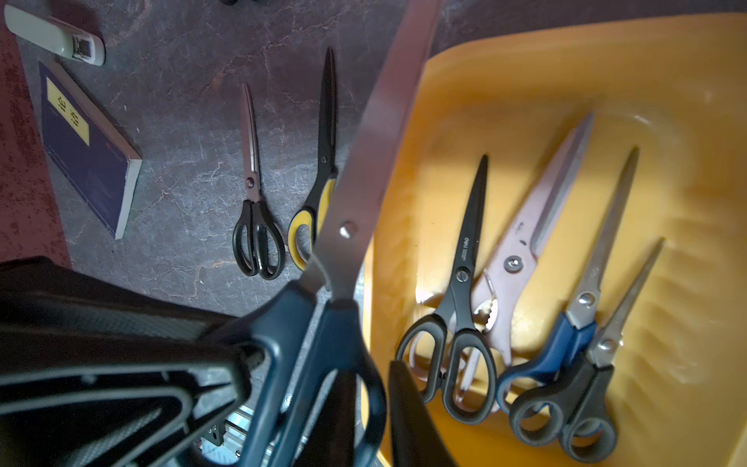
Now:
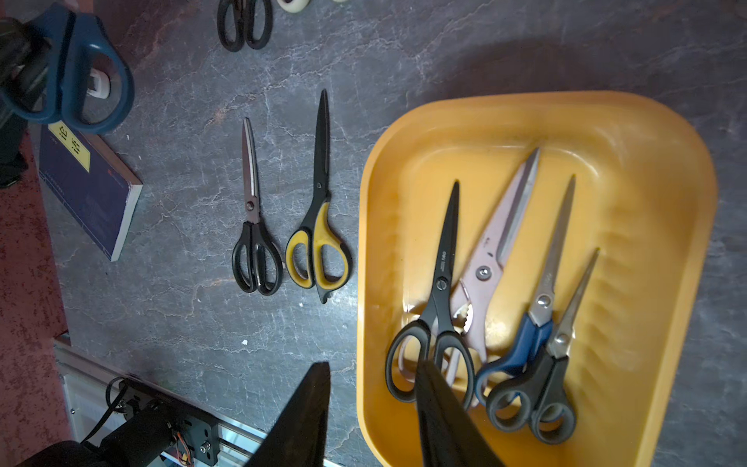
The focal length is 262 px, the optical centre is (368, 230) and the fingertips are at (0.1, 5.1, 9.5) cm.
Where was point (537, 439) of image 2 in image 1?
[568, 456]
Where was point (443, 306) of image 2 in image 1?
[463, 301]
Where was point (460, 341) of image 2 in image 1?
[481, 340]
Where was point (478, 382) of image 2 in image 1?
[501, 387]
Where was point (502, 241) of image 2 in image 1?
[539, 228]
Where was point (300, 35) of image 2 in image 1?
out of view
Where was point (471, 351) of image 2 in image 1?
[493, 352]
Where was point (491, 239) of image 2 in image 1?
[525, 224]
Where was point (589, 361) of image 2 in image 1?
[639, 372]
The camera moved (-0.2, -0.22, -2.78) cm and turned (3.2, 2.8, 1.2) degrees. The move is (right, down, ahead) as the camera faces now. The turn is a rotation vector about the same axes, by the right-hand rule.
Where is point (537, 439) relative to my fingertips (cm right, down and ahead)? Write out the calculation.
Same point in image 1: (568, 456)
Lens distortion: small
With the camera's turn undone = (568, 456) rotated by (-3.2, -2.8, -1.2) degrees = (563, 469)
Disparity in y = 469 − 439 = 30 px
Pixels from centre = 469 − 230 = 239 px
Depth = (focal length × move down − pixels from centre × move ahead) / disparity = (262 × (-0.22) − 239 × (-2.78)) / 30 = (-57.64 − (-664.42)) / 30 = 606.78 / 30 = 20.2 cm
Right of the camera ≈ 13.1 cm
Down from the camera ≈ 15.1 cm
Offset = (right, down, depth) − fingertips = (13.1, 15.1, 20.2) − (0.1, 5.1, 9.5) = (13.0, 10.0, 10.7) cm
If I closed now, would that point be between the fingertips? no
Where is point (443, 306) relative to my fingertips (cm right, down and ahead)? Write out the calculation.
Same point in image 1: (463, 301)
Lens distortion: small
With the camera's turn undone = (463, 301) rotated by (-3.2, -2.8, -1.2) degrees = (452, 314)
Disparity in x = 452 − 443 = 9 px, too small to triangulate
Depth ≈ 21.2 cm
Right of the camera ≈ 6.1 cm
Down from the camera ≈ 5.7 cm
Offset = (right, down, depth) − fingertips = (6.1, 5.7, 21.2) − (0.1, 5.1, 9.5) = (6.0, 0.6, 11.7) cm
If I closed now, would that point be between the fingertips? no
